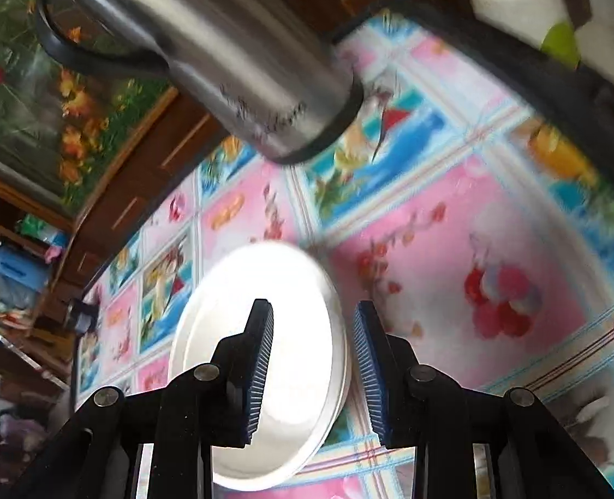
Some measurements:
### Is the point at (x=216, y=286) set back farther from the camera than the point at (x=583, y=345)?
Yes.

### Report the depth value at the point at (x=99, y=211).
About 120.8 centimeters.

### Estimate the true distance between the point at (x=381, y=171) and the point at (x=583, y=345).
About 17.9 centimeters.

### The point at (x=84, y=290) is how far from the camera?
About 63.8 centimeters.

